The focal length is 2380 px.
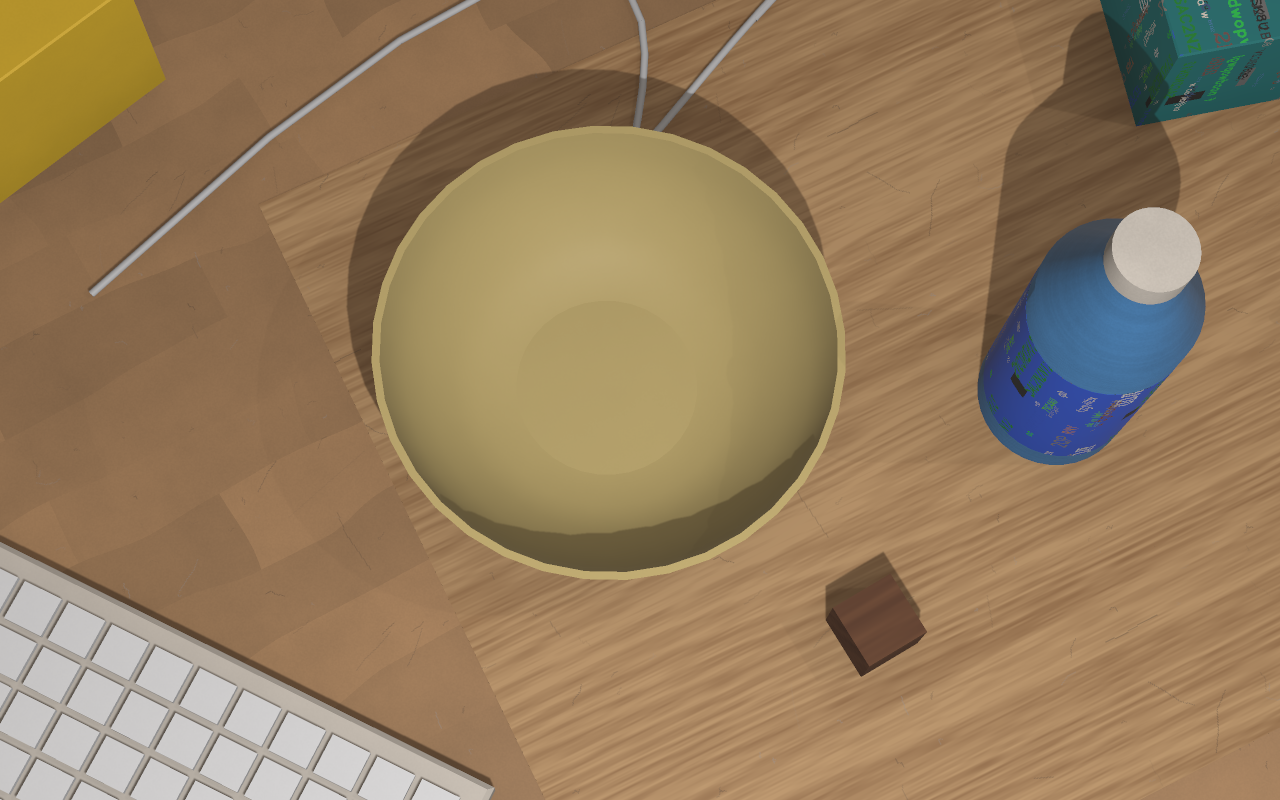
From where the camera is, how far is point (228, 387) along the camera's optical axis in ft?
3.121

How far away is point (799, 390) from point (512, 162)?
143 mm

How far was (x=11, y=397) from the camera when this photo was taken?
0.947m

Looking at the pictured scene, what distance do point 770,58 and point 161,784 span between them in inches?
15.16

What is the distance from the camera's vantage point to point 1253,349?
3.177ft

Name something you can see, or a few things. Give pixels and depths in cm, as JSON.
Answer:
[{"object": "bowl", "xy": [608, 352], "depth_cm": 95.5}]

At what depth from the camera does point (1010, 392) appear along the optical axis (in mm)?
907

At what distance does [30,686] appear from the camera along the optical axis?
0.900 m

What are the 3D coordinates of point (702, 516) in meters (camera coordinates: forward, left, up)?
(0.921, -0.024, -0.045)

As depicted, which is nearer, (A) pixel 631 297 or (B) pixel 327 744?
(B) pixel 327 744

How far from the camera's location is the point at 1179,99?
3.186 feet

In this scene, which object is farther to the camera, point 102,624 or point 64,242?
point 64,242

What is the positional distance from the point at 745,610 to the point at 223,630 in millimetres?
204

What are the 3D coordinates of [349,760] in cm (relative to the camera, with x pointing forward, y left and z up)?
(89.6, 11.0, -13.6)

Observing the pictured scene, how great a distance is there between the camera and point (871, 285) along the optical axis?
3.184 ft

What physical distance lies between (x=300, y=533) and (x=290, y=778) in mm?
99

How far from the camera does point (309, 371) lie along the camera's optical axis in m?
0.954
